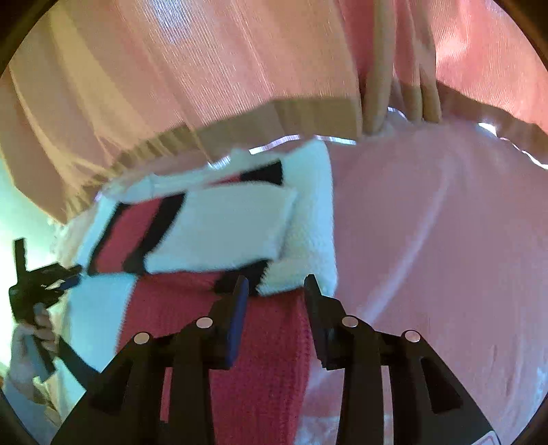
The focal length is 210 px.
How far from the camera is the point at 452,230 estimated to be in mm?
154

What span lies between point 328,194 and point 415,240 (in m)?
0.10

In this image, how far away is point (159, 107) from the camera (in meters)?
0.28

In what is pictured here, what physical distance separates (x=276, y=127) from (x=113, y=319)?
1.216 feet

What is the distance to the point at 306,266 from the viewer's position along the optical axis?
15.4 centimetres

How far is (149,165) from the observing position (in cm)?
39.1

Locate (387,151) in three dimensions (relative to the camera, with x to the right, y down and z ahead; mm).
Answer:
(156, -104, 240)

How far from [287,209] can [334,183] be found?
0.08 meters

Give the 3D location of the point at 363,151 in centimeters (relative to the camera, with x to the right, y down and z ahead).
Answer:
(12.5, -10.6, 25.4)

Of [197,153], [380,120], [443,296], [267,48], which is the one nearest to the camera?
[443,296]

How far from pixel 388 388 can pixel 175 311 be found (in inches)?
8.15

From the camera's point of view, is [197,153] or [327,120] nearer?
[327,120]

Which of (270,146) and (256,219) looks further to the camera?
(270,146)

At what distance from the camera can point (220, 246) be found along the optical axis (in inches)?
7.79

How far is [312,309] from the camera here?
9.2 cm

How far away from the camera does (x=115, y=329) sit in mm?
200

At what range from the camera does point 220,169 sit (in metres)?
0.32
